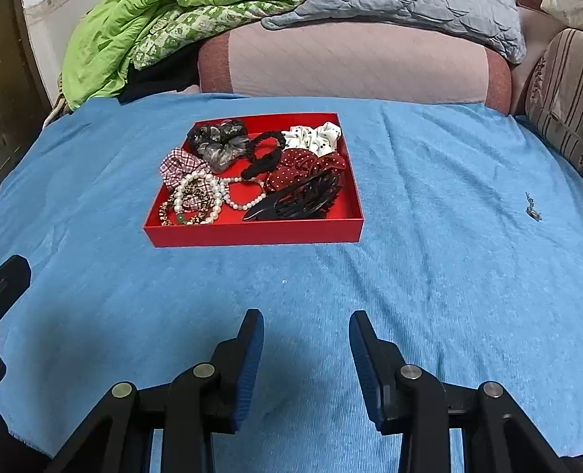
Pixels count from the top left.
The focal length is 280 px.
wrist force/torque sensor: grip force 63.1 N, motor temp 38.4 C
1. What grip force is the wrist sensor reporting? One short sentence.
The grip force reads 63.1 N.
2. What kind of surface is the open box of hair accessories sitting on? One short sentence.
It's sitting on a blue fabric cover.
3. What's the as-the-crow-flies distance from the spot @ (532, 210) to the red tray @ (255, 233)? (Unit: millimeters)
400
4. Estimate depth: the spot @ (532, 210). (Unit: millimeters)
307
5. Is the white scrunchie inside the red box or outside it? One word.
Inside
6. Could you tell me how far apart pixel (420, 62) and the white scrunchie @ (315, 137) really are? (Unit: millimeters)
380
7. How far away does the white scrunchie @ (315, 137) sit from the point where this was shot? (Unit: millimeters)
385
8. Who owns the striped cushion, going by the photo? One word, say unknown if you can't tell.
Unknown
